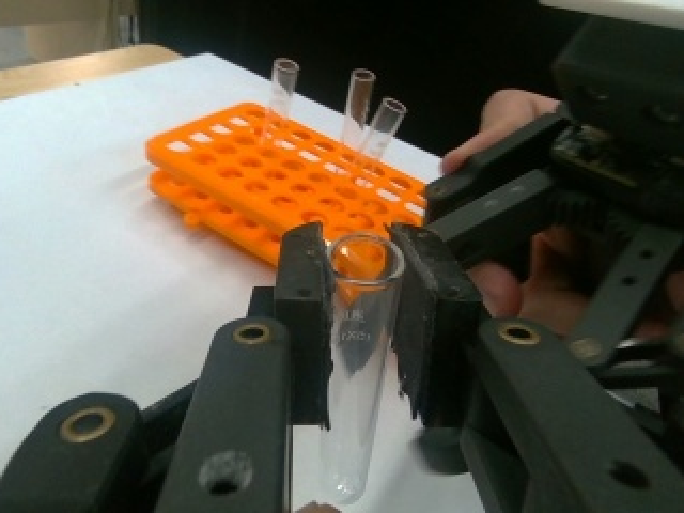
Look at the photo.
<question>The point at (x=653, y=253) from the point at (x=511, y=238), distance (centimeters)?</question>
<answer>4.3 centimeters</answer>
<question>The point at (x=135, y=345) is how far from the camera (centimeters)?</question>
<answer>24.4 centimeters</answer>
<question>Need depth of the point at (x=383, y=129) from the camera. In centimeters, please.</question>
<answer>28.3 centimeters</answer>
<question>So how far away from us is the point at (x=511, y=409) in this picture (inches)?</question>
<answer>2.5 inches</answer>
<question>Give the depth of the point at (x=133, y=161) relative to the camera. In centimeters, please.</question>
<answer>37.0 centimeters</answer>
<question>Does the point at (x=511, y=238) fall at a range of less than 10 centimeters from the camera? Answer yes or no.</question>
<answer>no</answer>
